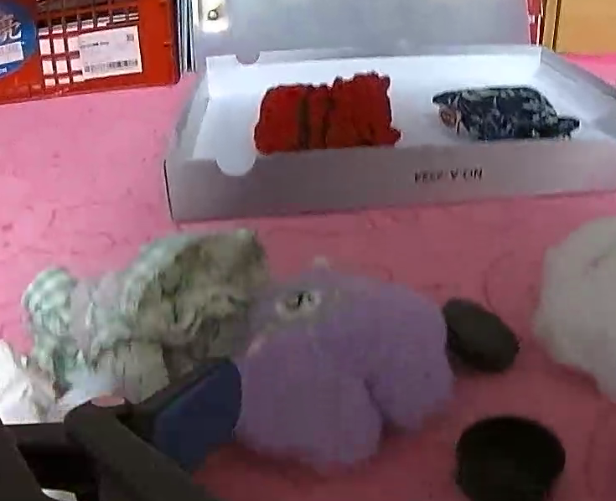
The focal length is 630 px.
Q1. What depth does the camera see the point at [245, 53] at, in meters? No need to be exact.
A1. 0.52 m.

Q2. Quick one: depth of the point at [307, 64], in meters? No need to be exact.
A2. 0.51 m.

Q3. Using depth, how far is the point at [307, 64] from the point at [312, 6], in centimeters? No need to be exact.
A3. 6 cm.

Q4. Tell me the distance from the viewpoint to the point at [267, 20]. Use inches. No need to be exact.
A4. 21 in.

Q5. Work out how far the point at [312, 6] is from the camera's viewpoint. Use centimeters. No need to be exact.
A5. 53 cm.

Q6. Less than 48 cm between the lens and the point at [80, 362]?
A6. Yes.

